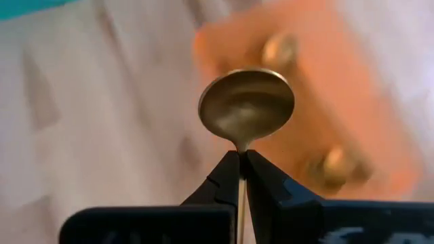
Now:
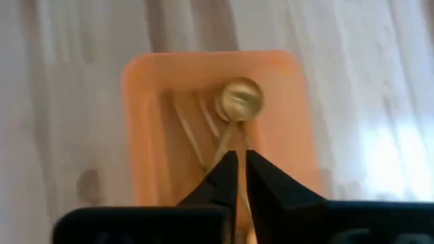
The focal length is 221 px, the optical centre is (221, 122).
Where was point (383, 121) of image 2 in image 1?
out of view
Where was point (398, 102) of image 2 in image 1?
out of view
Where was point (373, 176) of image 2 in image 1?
out of view
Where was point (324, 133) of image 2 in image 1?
[379, 44]
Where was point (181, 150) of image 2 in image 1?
hidden
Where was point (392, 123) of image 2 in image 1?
out of view
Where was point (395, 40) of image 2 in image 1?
out of view
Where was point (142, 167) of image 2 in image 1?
hidden
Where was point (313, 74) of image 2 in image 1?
out of view
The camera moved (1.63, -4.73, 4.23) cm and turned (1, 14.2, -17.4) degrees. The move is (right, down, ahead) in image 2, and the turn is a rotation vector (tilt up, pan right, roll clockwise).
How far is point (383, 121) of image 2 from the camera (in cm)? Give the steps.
Match in image 1: out of view, so can't triangulate
Estimated depth: about 26.3 cm
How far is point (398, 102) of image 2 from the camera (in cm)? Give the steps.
Match in image 1: out of view, so can't triangulate
Estimated depth: about 27.2 cm
